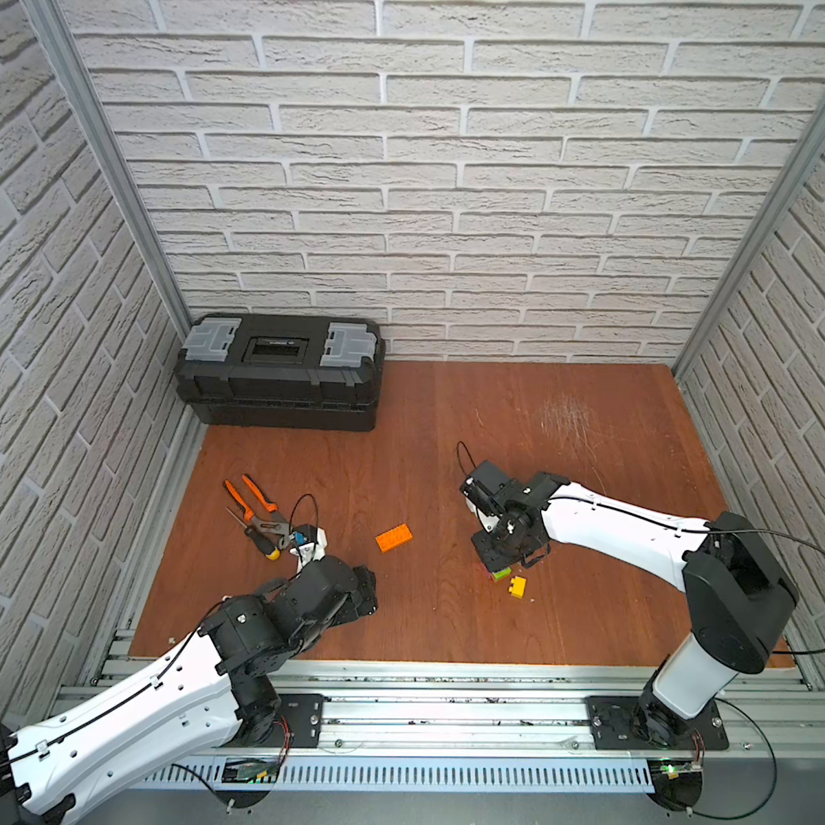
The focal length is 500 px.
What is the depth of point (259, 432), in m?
1.10
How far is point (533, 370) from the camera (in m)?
1.25
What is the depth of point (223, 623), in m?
0.54
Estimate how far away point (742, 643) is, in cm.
45.6
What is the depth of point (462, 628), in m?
0.85
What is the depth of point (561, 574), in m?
0.91
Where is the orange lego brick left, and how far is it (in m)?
(400, 534), 0.947 m
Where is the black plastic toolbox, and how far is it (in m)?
(284, 370), 0.984 m
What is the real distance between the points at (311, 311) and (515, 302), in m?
0.46
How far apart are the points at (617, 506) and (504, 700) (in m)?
0.42
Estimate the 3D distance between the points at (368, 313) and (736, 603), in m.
0.90
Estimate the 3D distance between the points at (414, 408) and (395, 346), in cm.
17.2
